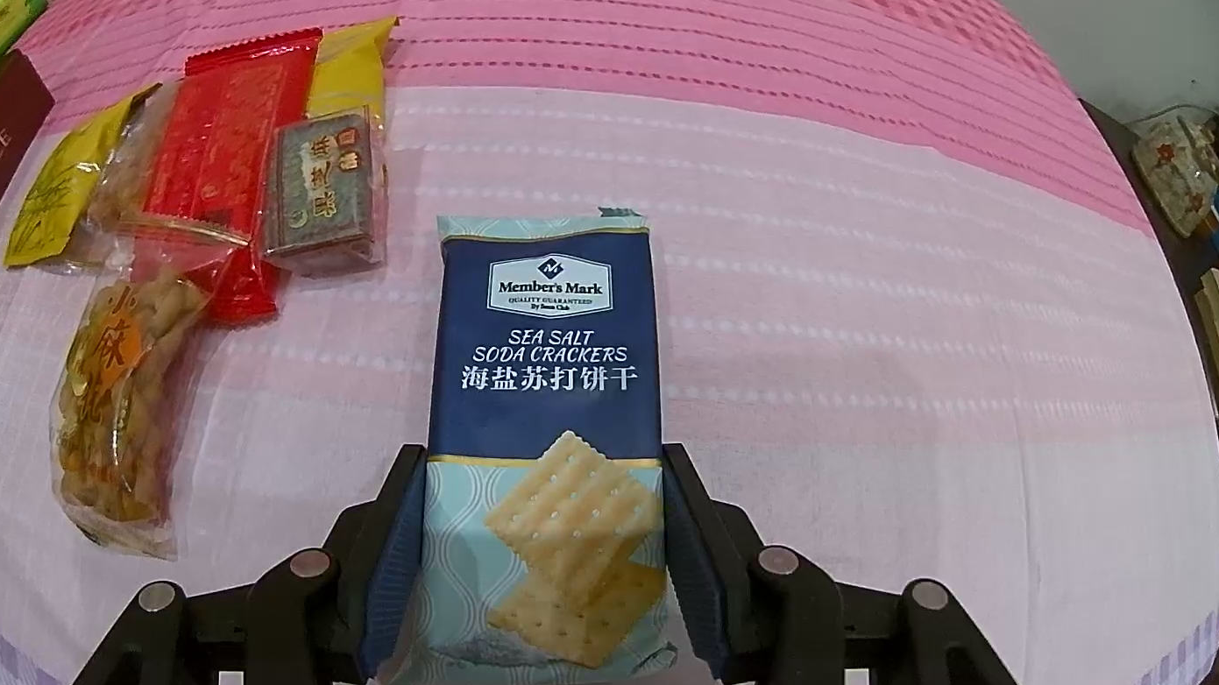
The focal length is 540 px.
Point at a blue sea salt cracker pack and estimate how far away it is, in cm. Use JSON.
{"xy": [540, 586], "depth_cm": 9.9}
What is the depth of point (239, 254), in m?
0.140
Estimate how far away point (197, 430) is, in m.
0.129
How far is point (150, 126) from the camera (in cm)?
16.6
